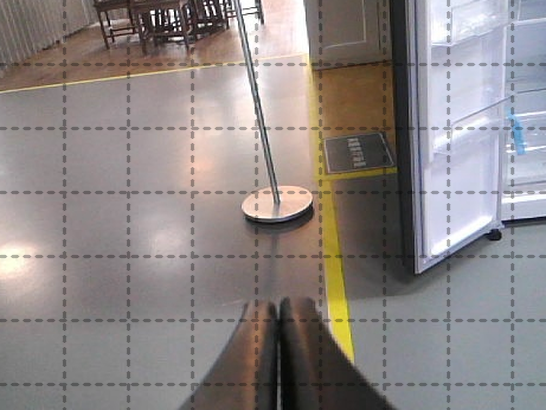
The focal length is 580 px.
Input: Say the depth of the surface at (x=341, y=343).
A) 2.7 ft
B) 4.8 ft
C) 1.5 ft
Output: B
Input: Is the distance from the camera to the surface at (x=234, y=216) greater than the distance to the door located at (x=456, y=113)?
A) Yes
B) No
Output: A
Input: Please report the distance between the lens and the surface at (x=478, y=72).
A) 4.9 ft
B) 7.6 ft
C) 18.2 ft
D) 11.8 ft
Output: A
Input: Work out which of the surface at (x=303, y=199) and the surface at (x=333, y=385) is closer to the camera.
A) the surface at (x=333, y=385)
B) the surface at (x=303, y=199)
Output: A
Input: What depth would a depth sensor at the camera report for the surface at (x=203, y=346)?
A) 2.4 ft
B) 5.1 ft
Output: B
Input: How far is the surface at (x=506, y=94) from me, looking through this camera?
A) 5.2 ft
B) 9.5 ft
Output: A
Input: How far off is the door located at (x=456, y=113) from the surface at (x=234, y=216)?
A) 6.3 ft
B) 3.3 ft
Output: B
